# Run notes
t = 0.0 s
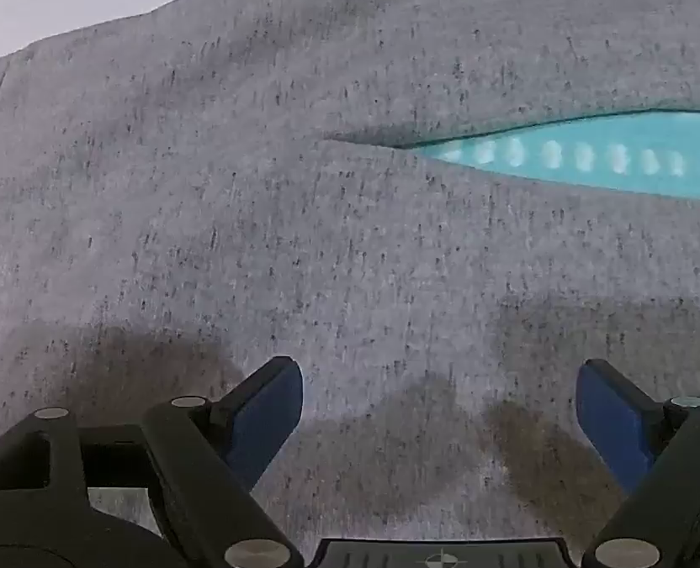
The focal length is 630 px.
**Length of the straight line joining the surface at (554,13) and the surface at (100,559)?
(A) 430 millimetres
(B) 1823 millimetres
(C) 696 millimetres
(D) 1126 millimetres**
(A) 430 millimetres

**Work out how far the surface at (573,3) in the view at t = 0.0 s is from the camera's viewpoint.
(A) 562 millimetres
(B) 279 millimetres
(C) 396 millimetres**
(C) 396 millimetres

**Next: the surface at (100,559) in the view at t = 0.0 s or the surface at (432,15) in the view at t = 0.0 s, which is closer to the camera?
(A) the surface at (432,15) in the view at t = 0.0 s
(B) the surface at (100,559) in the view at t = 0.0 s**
(B) the surface at (100,559) in the view at t = 0.0 s

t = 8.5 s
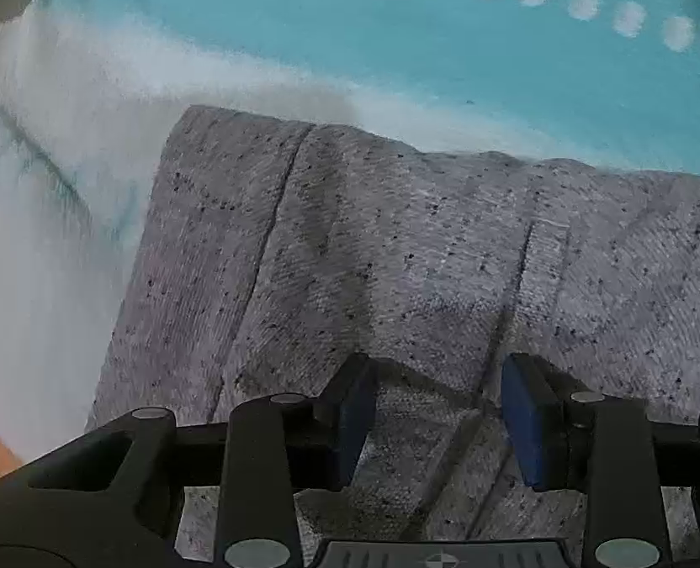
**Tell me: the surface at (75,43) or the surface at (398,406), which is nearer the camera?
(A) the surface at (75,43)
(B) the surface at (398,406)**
(B) the surface at (398,406)

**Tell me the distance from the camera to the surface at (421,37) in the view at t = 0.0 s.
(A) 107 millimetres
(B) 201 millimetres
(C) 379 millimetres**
(C) 379 millimetres

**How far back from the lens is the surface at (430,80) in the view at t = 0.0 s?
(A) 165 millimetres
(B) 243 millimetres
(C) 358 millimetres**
(C) 358 millimetres

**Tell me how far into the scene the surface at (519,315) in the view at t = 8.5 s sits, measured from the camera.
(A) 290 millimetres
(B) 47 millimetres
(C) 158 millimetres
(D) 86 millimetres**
(C) 158 millimetres

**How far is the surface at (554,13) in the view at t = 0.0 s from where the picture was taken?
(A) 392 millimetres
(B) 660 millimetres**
(A) 392 millimetres

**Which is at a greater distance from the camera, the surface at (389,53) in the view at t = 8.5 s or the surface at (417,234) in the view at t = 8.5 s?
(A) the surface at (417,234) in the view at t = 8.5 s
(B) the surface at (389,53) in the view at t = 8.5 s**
(B) the surface at (389,53) in the view at t = 8.5 s

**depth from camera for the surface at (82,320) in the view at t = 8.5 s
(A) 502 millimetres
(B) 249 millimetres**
(B) 249 millimetres

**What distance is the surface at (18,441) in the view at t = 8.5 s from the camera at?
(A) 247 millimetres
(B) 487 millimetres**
(A) 247 millimetres

